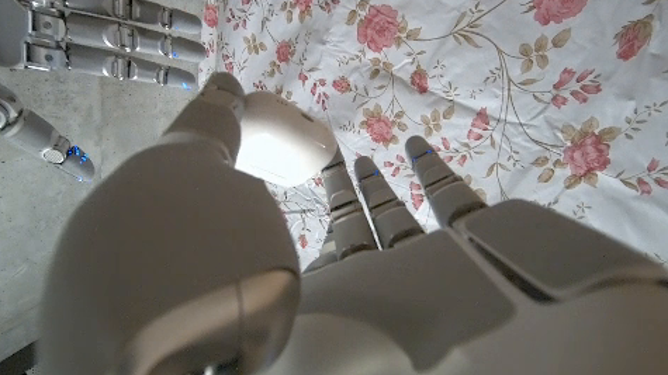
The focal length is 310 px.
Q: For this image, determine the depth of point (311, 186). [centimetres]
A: 79.8 centimetres
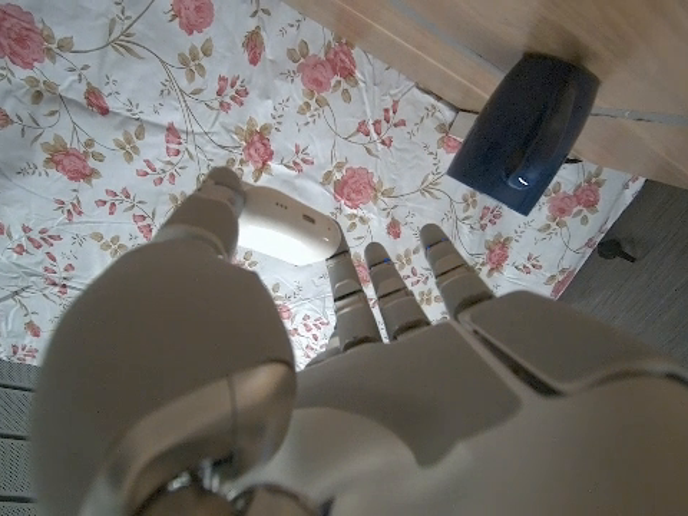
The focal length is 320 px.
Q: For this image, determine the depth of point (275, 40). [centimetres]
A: 51.6 centimetres
